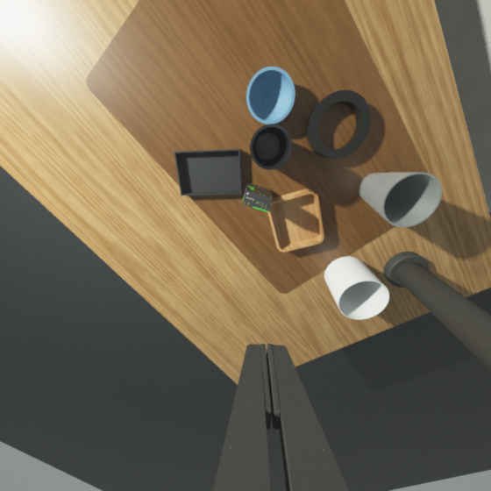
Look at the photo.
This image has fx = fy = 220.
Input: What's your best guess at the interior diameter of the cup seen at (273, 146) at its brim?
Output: about 6 cm
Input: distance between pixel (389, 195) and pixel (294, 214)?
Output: about 19 cm
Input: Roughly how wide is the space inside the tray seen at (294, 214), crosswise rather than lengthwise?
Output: about 9 cm
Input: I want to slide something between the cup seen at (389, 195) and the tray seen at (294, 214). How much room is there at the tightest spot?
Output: about 8 cm
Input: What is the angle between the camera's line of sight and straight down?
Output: about 25°
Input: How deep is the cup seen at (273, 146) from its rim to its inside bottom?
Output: about 9 cm
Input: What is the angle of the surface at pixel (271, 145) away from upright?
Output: about 90°
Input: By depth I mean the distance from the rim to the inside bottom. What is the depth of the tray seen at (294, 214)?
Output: about 2 cm
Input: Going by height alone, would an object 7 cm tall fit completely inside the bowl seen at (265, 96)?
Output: no
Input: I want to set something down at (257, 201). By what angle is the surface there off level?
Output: about 0°
